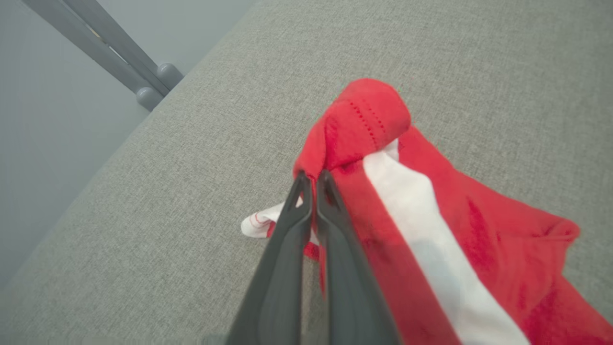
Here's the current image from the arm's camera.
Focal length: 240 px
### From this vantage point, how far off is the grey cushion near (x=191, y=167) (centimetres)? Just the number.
18.2

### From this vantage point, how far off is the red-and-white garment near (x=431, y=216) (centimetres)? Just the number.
7.1

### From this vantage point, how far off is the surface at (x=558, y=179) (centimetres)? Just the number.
12.7

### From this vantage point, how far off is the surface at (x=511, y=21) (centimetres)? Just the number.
18.4

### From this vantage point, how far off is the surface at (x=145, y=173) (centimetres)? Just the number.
19.4

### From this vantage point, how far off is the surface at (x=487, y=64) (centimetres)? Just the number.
16.8

